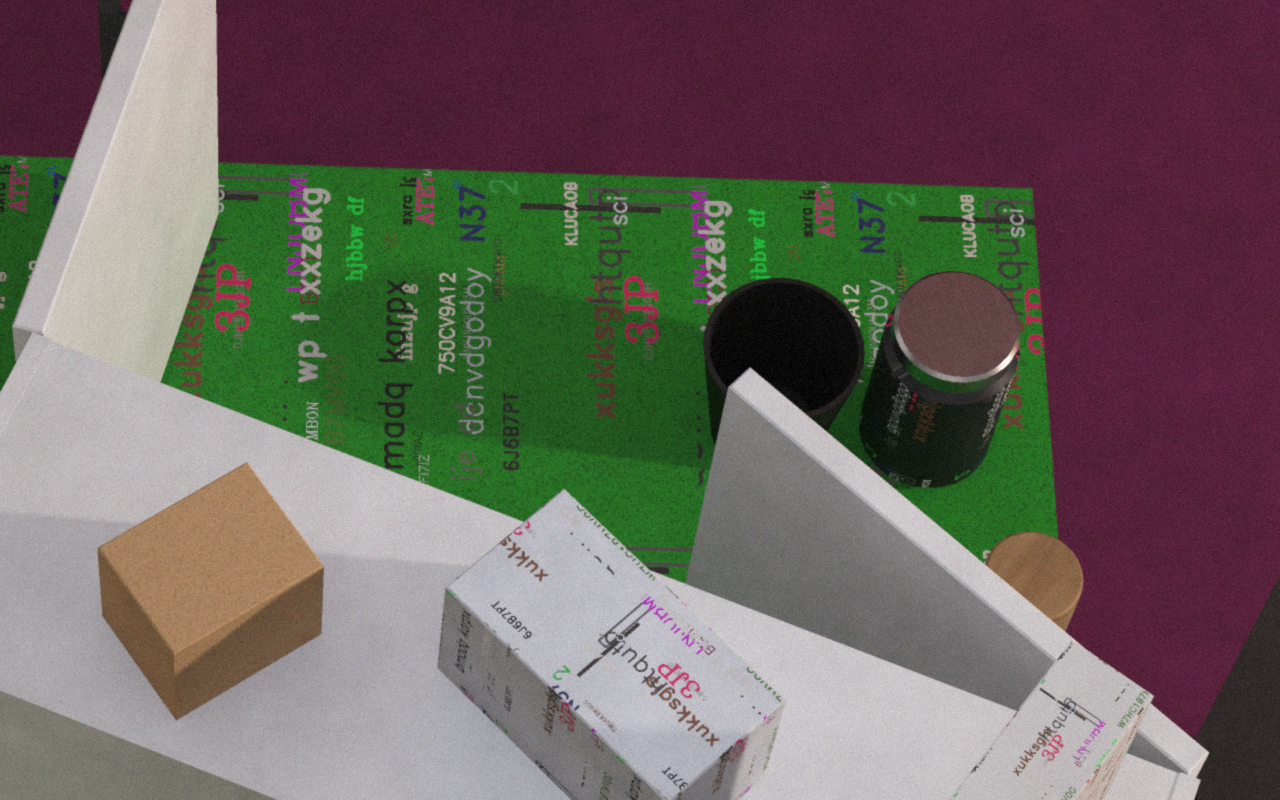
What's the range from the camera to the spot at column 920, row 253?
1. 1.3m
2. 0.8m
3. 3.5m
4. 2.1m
4
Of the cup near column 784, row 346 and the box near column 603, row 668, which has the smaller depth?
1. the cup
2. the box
2
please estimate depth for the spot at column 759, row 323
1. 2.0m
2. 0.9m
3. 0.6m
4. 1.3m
1
